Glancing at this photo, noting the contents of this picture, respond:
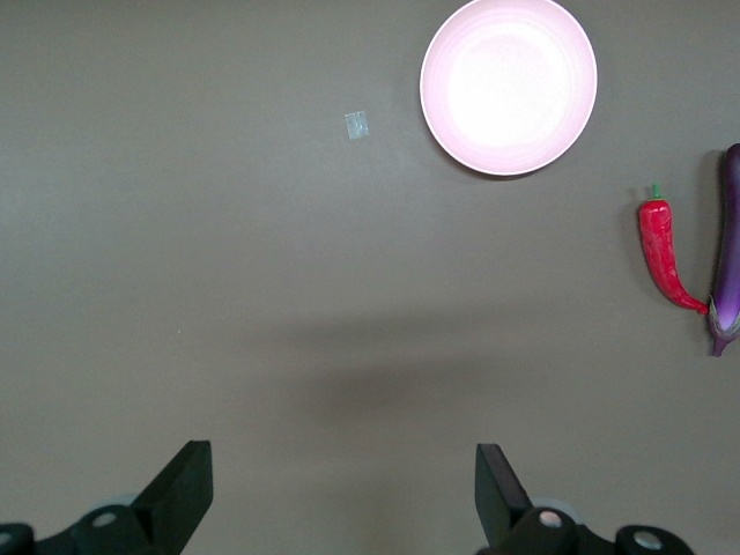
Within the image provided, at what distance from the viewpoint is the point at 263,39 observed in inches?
20.66

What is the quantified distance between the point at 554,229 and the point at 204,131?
442 mm

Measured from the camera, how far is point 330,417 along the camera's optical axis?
59.0 centimetres

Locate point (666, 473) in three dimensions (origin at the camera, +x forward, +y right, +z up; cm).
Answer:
(58.1, 38.3, -25.0)

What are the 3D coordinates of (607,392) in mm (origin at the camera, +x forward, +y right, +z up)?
(569, 299, -141)

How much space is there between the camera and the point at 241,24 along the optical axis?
52.3 centimetres

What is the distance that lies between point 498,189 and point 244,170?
0.310 meters

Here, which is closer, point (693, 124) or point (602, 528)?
point (693, 124)

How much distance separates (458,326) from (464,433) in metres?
0.143

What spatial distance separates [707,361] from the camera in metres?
0.558

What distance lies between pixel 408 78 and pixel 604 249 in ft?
1.025

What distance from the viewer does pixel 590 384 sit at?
22.37 inches

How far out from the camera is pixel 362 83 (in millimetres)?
527

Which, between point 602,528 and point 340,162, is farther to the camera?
point 602,528

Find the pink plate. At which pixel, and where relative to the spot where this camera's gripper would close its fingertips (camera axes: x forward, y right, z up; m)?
[509, 84], offset (0.351, 0.167, 0.291)

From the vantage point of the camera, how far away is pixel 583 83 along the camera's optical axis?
0.502 metres

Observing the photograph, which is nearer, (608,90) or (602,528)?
(608,90)

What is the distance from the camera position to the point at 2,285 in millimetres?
585
